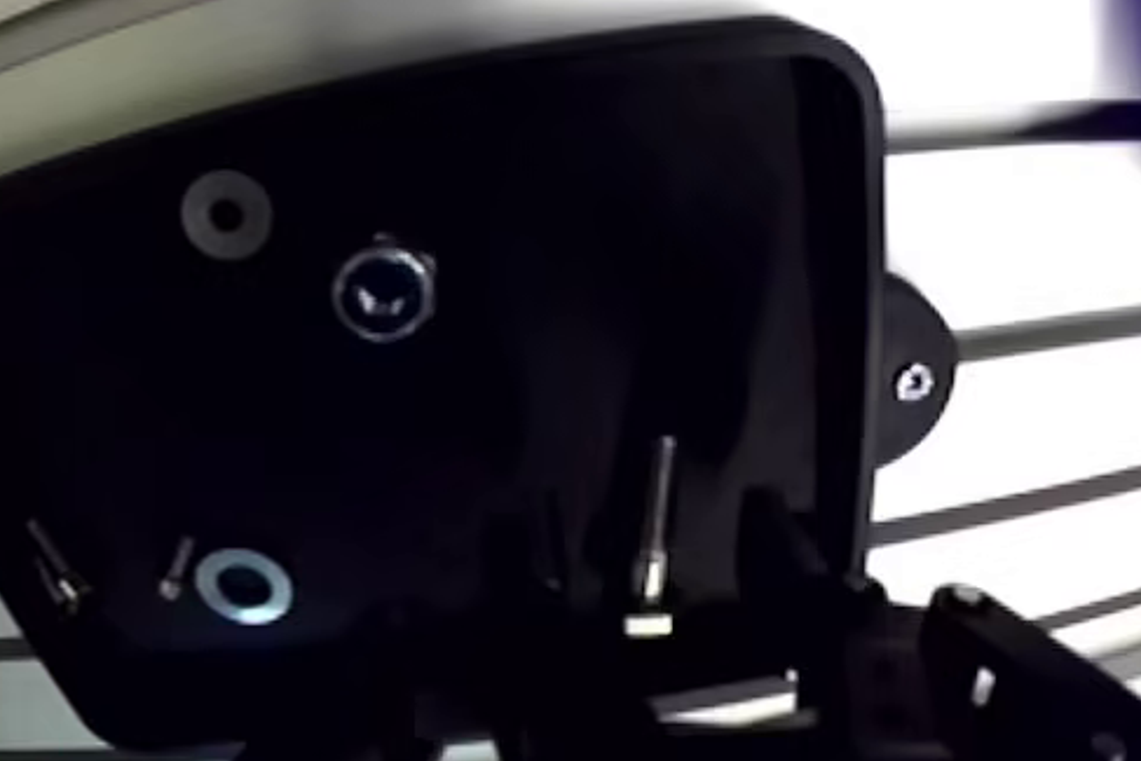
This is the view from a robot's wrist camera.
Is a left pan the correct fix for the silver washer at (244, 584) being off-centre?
Yes
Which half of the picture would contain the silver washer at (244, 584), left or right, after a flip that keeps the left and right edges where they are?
Left
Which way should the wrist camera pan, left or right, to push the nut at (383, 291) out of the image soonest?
Right
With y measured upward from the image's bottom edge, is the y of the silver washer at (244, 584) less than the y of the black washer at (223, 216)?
Yes
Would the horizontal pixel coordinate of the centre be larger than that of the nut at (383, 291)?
Yes
